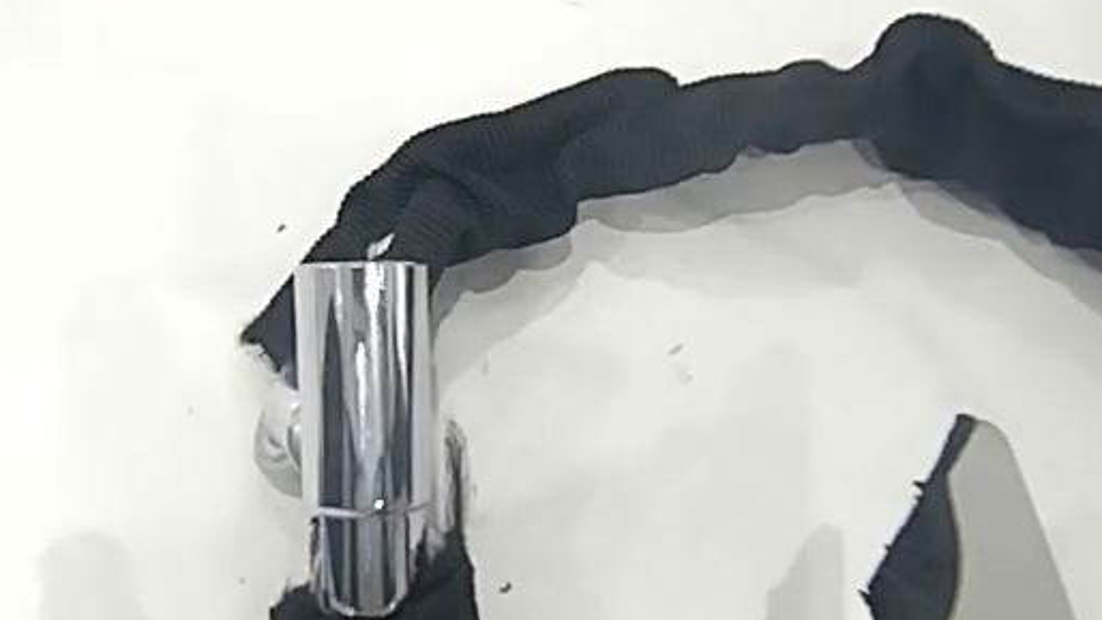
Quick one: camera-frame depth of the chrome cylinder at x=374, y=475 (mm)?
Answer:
Its depth is about 134 mm.
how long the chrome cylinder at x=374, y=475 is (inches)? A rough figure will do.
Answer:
Estimated 2 in.
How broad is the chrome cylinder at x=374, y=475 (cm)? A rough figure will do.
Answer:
About 2 cm across.
